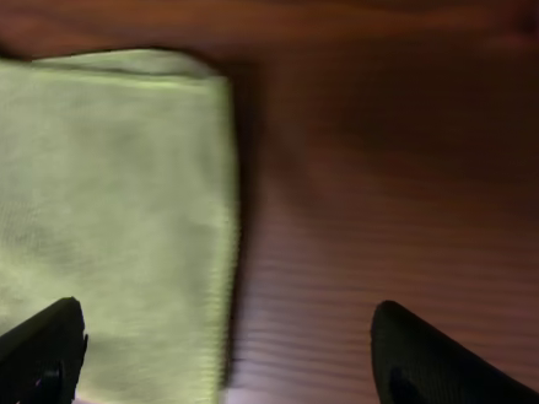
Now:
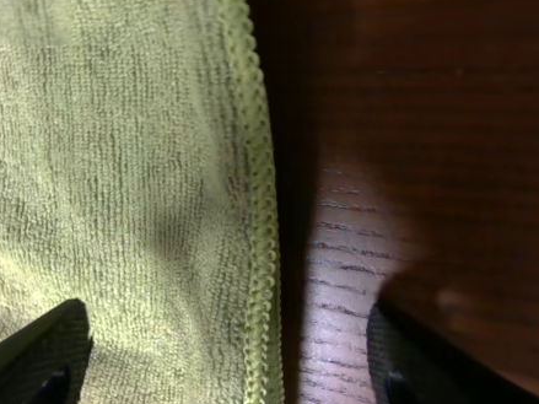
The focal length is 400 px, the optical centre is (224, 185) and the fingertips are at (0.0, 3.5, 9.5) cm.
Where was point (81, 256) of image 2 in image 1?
[87, 267]
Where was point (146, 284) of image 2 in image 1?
[139, 284]
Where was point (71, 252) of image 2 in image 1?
[79, 265]
